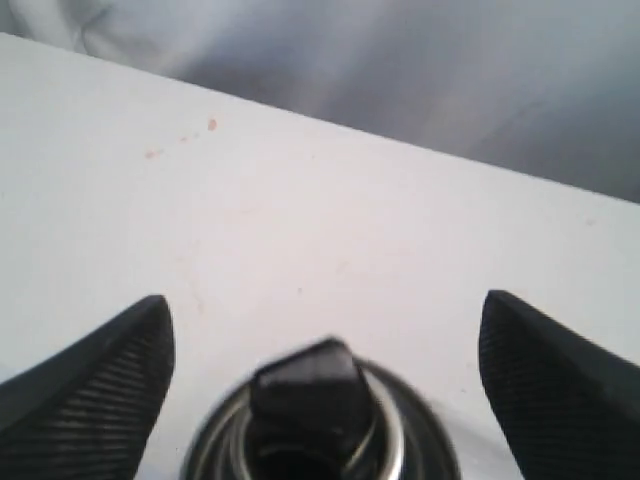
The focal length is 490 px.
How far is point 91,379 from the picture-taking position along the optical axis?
0.08m

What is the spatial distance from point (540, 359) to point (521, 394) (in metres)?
0.01

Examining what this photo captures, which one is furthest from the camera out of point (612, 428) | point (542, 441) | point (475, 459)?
point (475, 459)

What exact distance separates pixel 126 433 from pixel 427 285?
243 millimetres

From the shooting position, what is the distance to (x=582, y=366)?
0.08 meters

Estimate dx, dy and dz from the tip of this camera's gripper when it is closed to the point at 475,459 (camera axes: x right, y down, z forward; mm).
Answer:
(74, 82, 119)

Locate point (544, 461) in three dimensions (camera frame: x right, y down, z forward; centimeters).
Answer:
(4.2, 4.5, 9.2)

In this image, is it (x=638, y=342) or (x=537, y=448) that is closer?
(x=537, y=448)

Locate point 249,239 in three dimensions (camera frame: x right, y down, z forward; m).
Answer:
(-0.047, 0.013, 0.330)

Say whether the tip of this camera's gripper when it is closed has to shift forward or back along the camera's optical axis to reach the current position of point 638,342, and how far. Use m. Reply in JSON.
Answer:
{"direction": "forward", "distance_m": 0.163}

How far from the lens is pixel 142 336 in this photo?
4.05 inches

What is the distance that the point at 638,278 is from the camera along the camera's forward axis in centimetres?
32.2

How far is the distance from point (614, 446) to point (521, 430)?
0.03 meters

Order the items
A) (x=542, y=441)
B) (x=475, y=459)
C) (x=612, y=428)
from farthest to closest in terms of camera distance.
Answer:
(x=475, y=459), (x=542, y=441), (x=612, y=428)

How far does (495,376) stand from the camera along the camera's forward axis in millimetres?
112

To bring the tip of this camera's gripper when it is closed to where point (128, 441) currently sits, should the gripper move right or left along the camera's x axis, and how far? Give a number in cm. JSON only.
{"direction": "left", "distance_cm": 3.9}

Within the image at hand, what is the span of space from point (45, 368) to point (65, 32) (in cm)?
57.7

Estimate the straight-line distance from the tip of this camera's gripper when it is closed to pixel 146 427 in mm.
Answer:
42

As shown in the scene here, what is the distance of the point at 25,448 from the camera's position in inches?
2.54

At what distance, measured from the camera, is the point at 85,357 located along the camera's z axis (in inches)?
3.42

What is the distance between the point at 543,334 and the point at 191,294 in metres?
0.23

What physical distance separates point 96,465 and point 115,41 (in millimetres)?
591

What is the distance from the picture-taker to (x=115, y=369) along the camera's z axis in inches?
3.62

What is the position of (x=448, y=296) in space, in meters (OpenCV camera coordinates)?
(0.081, 0.048, 0.310)

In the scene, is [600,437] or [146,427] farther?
[146,427]

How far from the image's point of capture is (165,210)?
0.34 metres

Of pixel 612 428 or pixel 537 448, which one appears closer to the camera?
pixel 612 428
